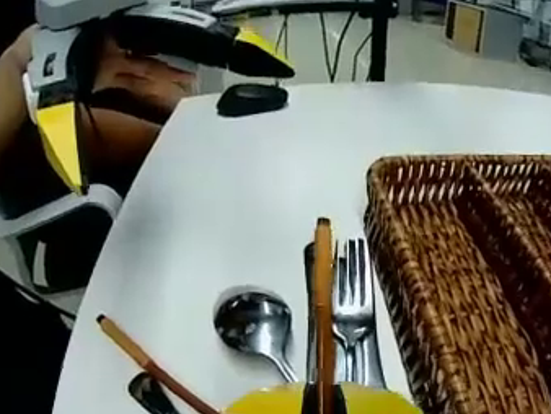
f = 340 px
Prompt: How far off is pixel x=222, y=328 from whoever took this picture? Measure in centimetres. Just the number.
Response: 19.7

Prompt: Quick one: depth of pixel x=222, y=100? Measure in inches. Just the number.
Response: 18.6

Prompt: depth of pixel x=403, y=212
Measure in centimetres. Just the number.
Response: 26.6

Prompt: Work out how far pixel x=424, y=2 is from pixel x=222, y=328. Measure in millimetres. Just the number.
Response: 6079

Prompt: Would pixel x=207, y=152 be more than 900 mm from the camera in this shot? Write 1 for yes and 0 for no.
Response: 0

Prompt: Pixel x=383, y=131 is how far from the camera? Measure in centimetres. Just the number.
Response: 40.1

